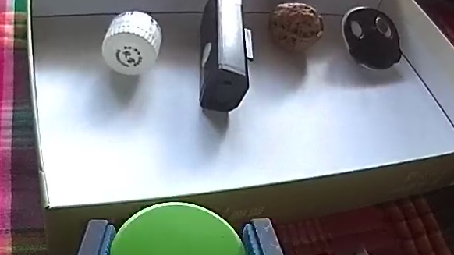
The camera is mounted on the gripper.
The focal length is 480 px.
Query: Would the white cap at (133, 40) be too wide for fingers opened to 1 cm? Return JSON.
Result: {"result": true}
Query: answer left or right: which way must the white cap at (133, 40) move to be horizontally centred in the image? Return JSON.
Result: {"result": "right"}
